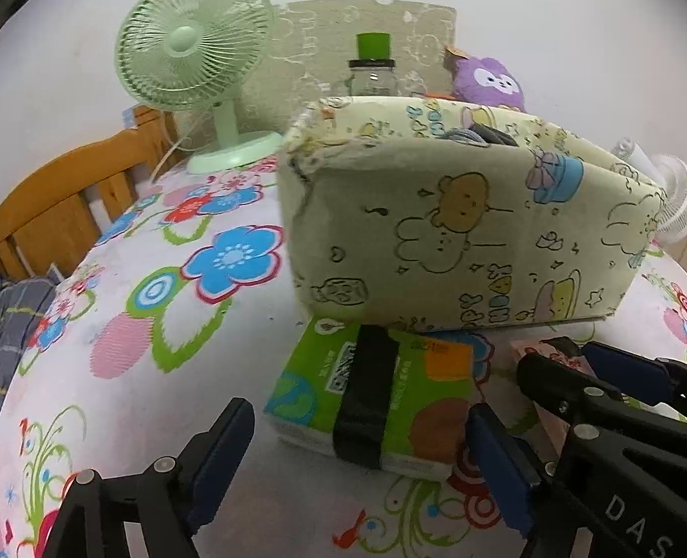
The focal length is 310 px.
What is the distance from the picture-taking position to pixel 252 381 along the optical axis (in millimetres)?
140

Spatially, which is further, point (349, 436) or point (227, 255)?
point (227, 255)

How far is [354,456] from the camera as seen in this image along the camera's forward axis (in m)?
0.098

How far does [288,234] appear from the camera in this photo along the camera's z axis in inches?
4.47

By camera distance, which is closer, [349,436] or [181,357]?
[349,436]

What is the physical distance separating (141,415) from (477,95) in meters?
0.602

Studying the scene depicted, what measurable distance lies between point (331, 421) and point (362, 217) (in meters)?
0.070

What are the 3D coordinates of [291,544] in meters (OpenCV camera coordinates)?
(-0.021, 0.095, 0.080)

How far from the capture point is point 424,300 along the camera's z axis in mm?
130

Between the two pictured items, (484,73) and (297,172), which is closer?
(297,172)

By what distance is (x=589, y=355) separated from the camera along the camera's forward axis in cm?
11.3

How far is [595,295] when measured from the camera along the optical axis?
13.0 centimetres

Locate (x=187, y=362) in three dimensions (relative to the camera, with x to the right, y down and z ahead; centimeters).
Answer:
(-8.7, 4.4, 15.0)

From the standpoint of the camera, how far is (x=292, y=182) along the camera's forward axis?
0.310 feet

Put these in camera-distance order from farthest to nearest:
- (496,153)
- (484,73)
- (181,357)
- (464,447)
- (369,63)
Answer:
1. (484,73)
2. (369,63)
3. (181,357)
4. (464,447)
5. (496,153)

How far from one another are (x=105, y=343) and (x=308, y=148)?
191mm

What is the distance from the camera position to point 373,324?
0.138 metres

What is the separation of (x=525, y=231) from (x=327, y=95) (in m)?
0.548

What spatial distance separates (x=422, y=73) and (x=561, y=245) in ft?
1.827

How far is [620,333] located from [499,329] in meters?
0.098

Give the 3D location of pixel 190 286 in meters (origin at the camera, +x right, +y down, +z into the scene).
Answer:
(-0.110, 0.002, 0.203)

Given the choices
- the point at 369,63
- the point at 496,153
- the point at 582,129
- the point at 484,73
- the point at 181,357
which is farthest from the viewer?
the point at 582,129

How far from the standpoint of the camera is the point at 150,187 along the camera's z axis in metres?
0.416
